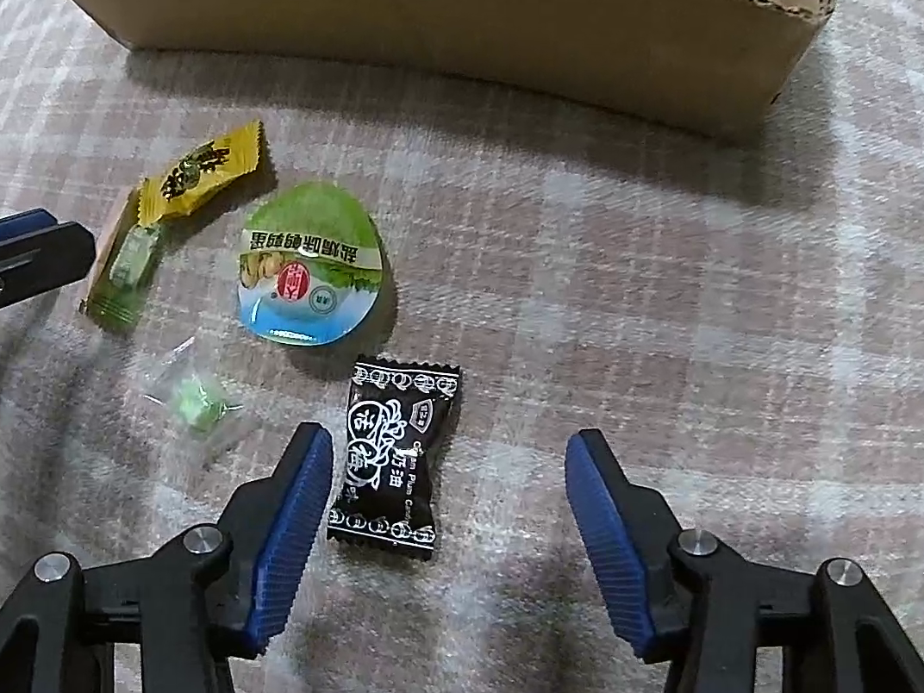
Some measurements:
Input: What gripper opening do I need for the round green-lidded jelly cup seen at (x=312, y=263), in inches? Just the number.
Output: 1.6
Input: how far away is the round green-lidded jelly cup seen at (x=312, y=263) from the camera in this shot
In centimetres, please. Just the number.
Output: 13.3
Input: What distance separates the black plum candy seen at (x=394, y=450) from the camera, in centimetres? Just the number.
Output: 12.8
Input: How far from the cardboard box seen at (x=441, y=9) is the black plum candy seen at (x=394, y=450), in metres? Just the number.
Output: 0.111
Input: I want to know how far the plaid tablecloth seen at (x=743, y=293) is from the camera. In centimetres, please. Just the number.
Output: 13.1
